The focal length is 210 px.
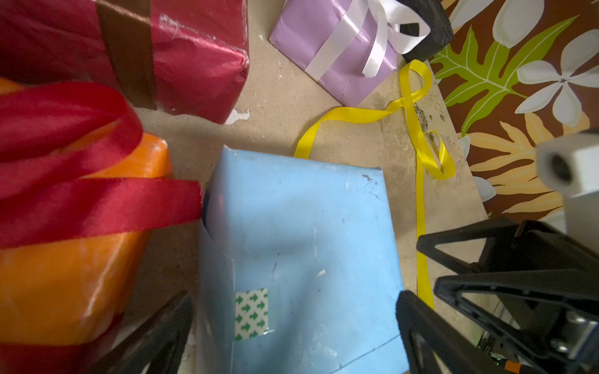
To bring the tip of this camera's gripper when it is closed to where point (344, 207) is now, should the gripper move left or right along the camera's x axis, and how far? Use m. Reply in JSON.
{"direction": "right", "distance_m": 0.031}

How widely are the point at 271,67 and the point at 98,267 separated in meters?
0.235

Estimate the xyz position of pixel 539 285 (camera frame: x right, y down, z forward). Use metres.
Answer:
(0.146, 0.057, 0.126)

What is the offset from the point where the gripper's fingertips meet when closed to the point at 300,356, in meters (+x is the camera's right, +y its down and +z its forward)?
(0.001, 0.028, 0.007)

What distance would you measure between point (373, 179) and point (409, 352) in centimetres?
10.7

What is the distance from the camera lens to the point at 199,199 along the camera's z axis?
111 mm

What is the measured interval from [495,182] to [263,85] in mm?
608

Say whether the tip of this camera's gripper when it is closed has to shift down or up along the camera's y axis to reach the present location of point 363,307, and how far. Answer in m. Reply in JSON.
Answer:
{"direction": "down", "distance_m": 0.021}

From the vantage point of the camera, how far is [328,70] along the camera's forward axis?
0.841 feet

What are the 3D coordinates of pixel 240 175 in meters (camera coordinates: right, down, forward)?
(-0.030, -0.005, 0.110)

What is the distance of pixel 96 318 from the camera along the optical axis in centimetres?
7.0

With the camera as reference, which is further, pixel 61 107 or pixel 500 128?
pixel 500 128

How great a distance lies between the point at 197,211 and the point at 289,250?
5.2cm

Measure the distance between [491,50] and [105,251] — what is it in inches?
28.73

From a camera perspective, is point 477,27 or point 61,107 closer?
point 61,107

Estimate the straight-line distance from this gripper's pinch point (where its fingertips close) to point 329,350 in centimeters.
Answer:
3.9

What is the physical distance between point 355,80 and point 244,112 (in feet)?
0.463

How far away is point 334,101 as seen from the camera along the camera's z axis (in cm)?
29.0

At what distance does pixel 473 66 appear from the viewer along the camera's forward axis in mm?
514

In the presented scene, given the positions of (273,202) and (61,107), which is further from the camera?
(273,202)

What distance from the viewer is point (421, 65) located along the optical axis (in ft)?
1.458

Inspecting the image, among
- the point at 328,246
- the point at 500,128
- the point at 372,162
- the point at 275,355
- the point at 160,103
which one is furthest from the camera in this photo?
the point at 500,128

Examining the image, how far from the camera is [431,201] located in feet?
1.205

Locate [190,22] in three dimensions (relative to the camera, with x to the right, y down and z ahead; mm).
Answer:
(-60, -85, 116)

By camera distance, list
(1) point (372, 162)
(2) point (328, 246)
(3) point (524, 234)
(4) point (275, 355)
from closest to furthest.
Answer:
1. (4) point (275, 355)
2. (2) point (328, 246)
3. (3) point (524, 234)
4. (1) point (372, 162)

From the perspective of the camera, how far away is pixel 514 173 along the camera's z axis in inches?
19.19

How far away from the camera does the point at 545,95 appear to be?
17.00 inches
